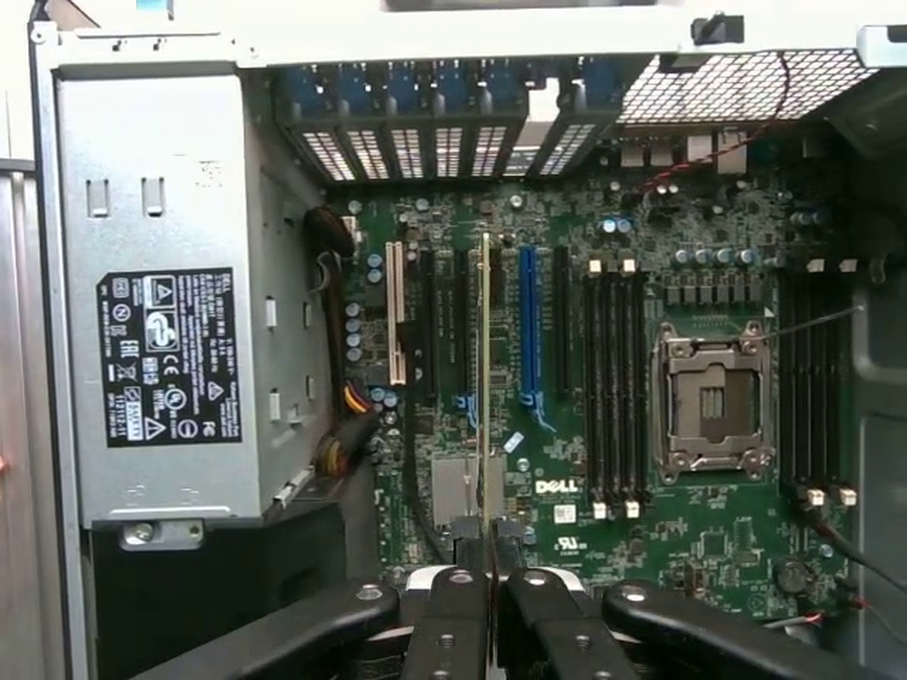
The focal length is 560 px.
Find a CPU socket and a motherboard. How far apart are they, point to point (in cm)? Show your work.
CPU socket: pixel (710, 381), depth ~ 35.1 cm
Motherboard: pixel (634, 336), depth ~ 35.0 cm
Difference across the image ~ 5.7 cm
Depth difference = 35.1 - 35.0 = 0.1 cm
Distance = sqrt(difference across the image**2 + depth difference**2) = sqrt(5.7**2 + 0.1**2) = 5.7 cm
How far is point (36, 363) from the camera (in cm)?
36.5
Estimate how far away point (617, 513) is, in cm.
34.1
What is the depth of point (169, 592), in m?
0.205
